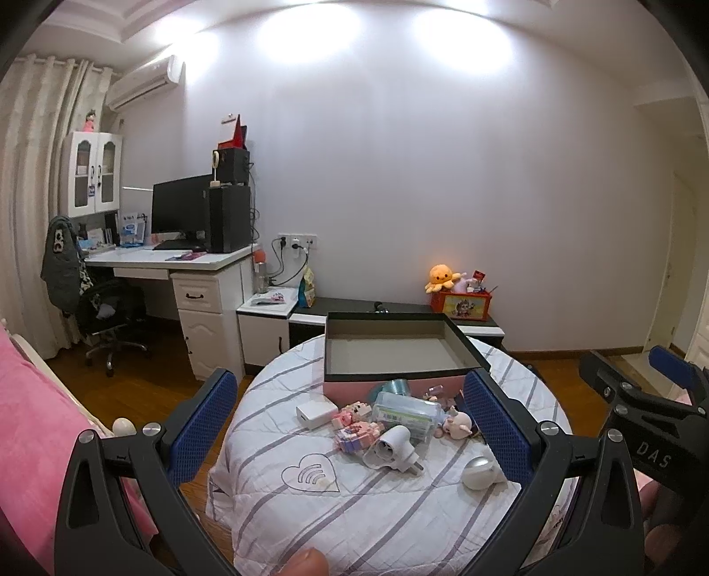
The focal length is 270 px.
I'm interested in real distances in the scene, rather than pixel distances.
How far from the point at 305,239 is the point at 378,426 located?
1423mm

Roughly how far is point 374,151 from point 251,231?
87.4 cm

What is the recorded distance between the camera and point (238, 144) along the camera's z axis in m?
1.28

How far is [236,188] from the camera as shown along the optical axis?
1330 mm

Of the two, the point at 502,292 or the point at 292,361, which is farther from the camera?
the point at 502,292

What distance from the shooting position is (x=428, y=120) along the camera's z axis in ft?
4.39

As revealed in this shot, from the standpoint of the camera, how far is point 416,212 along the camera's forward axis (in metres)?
1.52

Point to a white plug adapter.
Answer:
[392, 450]

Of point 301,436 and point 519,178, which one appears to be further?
point 519,178

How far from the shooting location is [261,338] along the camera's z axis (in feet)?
4.72

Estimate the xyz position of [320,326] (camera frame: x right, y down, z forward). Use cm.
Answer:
(-14.2, 18.0, 139.0)

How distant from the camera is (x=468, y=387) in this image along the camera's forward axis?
10.4 centimetres

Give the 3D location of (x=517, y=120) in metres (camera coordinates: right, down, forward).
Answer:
(1.099, -1.108, 1.253)

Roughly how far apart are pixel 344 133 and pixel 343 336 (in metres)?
1.30

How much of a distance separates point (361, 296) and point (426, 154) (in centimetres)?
95.6

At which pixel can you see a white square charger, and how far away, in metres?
[316, 413], 0.354 metres

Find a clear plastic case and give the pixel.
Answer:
(406, 414)

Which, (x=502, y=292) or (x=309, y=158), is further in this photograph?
(x=502, y=292)

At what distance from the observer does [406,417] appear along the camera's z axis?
320mm

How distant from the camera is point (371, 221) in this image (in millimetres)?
1564
